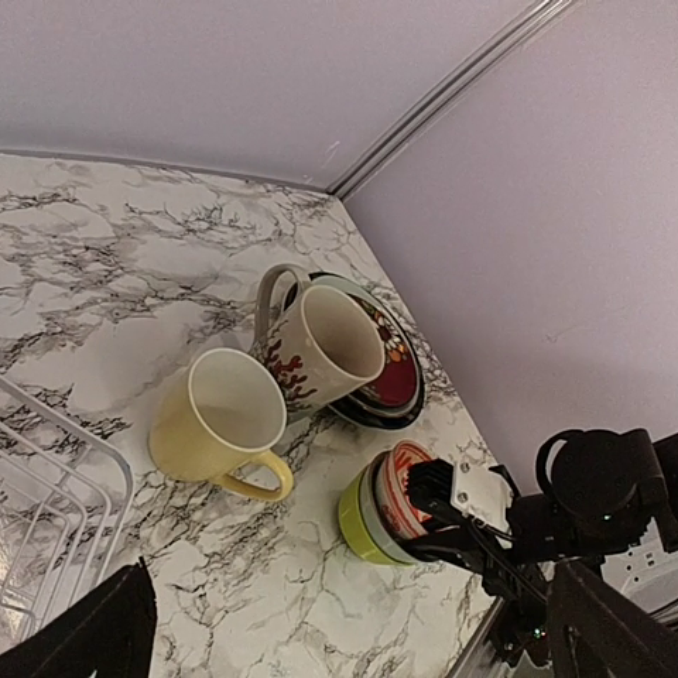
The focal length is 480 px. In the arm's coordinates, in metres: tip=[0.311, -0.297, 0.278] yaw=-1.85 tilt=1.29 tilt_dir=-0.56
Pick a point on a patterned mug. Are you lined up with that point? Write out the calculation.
Patterned mug: at (315, 352)
Spot straight below the gripper: (73, 636)
Error right in the picture ≈ 0.092 m
Error up in the picture ≈ 0.216 m
Picture right, in the arm's axes = (cos(yaw), sin(yaw)) = (cos(-1.85), sin(-1.85)) = (-0.276, -0.961)
Picture up, in the arm's axes = (-sin(yaw), cos(yaw)) = (0.961, -0.276)
Move = error right · picture right + error up · picture up = 0.092 · (-0.276, -0.961) + 0.216 · (0.961, -0.276) = (0.182, -0.148) m
Target = tip + move = (0.311, -0.297) + (0.182, -0.148) = (0.493, -0.445) m
Length of the move = √(0.182² + (-0.148)²) = 0.235 m
Lined up (within 0.02 m)? 0.235 ≥ 0.02, so no
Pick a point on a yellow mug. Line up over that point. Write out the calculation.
Yellow mug: at (221, 413)
Spot straight below the gripper: (73, 636)
Error right in the picture ≈ 0.065 m
Error up in the picture ≈ 0.193 m
Picture right, in the arm's axes = (cos(yaw), sin(yaw)) = (cos(-1.85), sin(-1.85)) = (-0.276, -0.961)
Picture up, in the arm's axes = (-sin(yaw), cos(yaw)) = (0.961, -0.276)
Move = error right · picture right + error up · picture up = 0.065 · (-0.276, -0.961) + 0.193 · (0.961, -0.276) = (0.168, -0.116) m
Target = tip + move = (0.311, -0.297) + (0.168, -0.116) = (0.479, -0.413) m
Length of the move = √(0.168² + (-0.116)²) = 0.204 m
Already lined up (within 0.02 m)? 0.204 ≥ 0.02, so no
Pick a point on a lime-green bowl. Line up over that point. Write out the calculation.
Lime-green bowl: at (356, 536)
Spot straight below the gripper: (73, 636)
Error right in the picture ≈ 0.227 m
Error up in the picture ≈ 0.134 m
Picture right, in the arm's axes = (cos(yaw), sin(yaw)) = (cos(-1.85), sin(-1.85)) = (-0.276, -0.961)
Picture up, in the arm's axes = (-sin(yaw), cos(yaw)) = (0.961, -0.276)
Move = error right · picture right + error up · picture up = 0.227 · (-0.276, -0.961) + 0.134 · (0.961, -0.276) = (0.066, -0.255) m
Target = tip + move = (0.311, -0.297) + (0.066, -0.255) = (0.377, -0.552) m
Length of the move = √(0.066² + (-0.255)²) = 0.263 m
Already lined up (within 0.02 m)? 0.263 ≥ 0.02, so no
